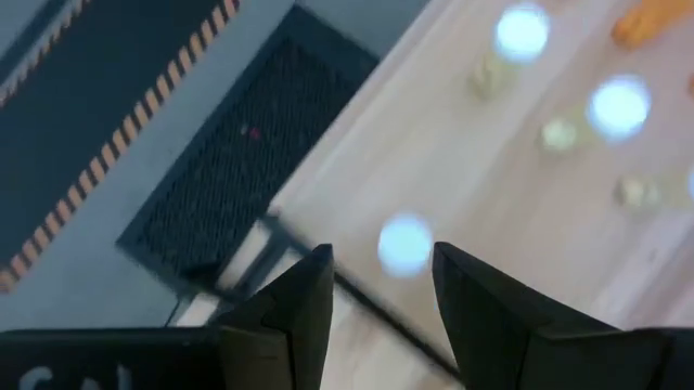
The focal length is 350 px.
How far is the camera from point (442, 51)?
238mm

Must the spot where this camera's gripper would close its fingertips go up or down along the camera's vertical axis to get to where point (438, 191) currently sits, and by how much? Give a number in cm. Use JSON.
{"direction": "up", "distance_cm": 2.4}

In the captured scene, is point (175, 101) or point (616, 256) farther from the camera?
point (175, 101)

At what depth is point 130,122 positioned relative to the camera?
129.7 cm

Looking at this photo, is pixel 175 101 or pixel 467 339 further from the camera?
pixel 175 101

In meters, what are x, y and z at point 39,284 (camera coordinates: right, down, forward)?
(-1.115, 0.309, 1.246)

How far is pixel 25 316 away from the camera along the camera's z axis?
4.064ft

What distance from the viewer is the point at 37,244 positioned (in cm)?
129.1

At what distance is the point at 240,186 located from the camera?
673 millimetres

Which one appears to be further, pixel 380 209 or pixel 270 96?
pixel 270 96

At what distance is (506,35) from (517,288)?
151mm

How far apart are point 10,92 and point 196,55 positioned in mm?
769

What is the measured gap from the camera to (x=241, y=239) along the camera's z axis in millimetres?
666

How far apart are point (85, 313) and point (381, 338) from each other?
1252mm

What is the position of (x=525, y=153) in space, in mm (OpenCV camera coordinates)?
(115, -30, 231)

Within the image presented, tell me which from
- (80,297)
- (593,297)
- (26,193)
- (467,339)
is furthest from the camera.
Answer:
(26,193)

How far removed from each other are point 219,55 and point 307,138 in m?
0.82

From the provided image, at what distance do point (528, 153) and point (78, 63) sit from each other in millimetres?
1672

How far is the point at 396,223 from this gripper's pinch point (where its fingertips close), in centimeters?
12.4

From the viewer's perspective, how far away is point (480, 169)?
0.23 metres

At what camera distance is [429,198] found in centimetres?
23.2

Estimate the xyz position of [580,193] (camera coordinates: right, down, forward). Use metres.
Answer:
(0.150, -0.003, 0.227)

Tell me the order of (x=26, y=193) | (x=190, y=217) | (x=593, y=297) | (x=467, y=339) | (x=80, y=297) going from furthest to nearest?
(x=26, y=193), (x=80, y=297), (x=190, y=217), (x=593, y=297), (x=467, y=339)

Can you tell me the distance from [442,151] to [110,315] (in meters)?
1.31

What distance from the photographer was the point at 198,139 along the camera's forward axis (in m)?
0.68

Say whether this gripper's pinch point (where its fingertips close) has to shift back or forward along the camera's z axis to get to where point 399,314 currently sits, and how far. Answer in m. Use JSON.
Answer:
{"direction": "forward", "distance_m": 0.118}

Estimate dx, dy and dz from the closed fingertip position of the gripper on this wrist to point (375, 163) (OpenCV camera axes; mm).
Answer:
(7, -43, 126)
